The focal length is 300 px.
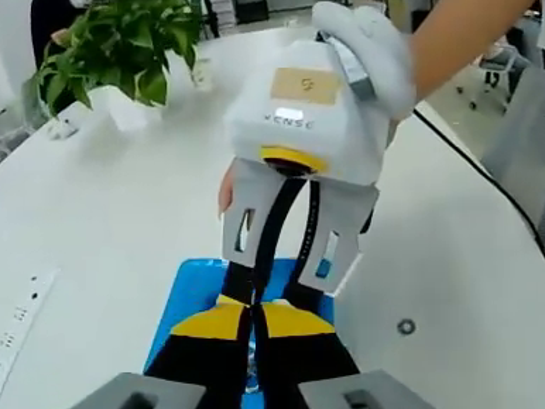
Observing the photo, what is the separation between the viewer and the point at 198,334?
8.5 cm

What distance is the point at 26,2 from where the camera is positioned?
1.676 metres

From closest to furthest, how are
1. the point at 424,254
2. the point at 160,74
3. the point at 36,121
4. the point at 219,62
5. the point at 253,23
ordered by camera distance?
the point at 424,254, the point at 160,74, the point at 219,62, the point at 36,121, the point at 253,23

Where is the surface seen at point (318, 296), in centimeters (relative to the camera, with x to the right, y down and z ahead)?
(2.6, 5.2, 16.2)

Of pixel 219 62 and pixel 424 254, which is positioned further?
pixel 219 62

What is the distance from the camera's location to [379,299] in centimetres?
24.3

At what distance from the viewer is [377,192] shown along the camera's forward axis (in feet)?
0.511

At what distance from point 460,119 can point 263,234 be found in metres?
2.324

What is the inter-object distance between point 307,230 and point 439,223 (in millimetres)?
209

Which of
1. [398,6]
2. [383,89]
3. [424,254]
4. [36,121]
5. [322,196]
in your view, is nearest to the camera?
[383,89]

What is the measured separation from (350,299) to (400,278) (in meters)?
0.052

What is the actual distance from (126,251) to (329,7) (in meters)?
0.330

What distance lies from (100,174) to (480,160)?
0.638 m

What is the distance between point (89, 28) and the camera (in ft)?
1.383

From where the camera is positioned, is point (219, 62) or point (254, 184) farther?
point (219, 62)

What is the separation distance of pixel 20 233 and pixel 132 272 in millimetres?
277

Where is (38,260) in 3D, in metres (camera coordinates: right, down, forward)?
(-0.323, 0.090, 0.319)

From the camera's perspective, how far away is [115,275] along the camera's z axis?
0.974 ft

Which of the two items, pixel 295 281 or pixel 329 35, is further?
pixel 295 281

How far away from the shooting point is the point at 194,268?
0.778ft

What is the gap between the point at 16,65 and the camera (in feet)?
5.756

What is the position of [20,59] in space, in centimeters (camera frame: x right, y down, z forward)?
(-236.1, -129.1, 179.0)

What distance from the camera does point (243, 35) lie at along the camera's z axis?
145.4cm
